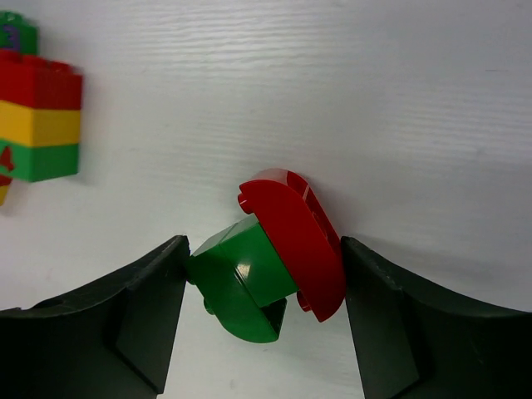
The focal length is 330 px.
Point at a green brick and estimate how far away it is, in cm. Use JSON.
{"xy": [37, 164], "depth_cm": 16.8}
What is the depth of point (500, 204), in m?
0.140
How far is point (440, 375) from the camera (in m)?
0.064
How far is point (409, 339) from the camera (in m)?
0.076
